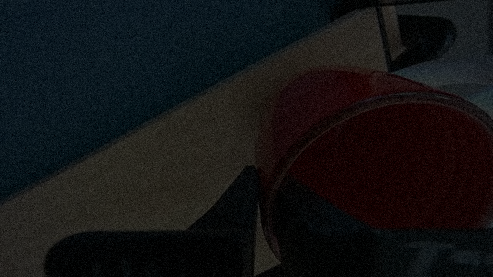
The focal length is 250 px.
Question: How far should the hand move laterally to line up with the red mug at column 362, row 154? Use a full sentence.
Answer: The left-right offset of the red mug at column 362, row 154 with respect to the end effector is 60 mm to the right.

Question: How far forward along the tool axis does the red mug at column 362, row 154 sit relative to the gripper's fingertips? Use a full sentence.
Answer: The approach depth from the fingertips to the red mug at column 362, row 154 is about 44 mm.

